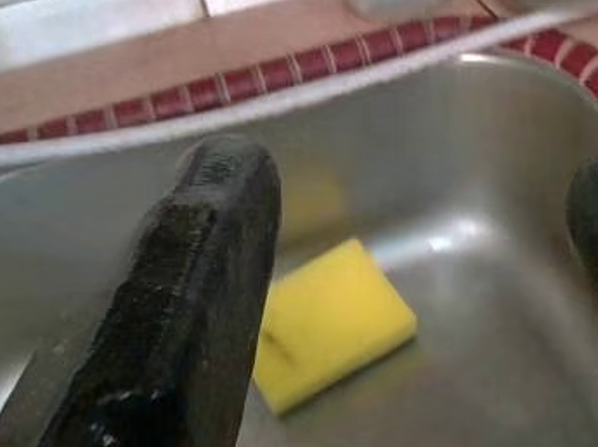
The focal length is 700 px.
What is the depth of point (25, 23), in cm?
38.0
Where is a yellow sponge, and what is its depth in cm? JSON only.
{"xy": [330, 319], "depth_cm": 39.5}
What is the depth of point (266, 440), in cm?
37.6
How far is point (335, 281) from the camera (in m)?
0.409
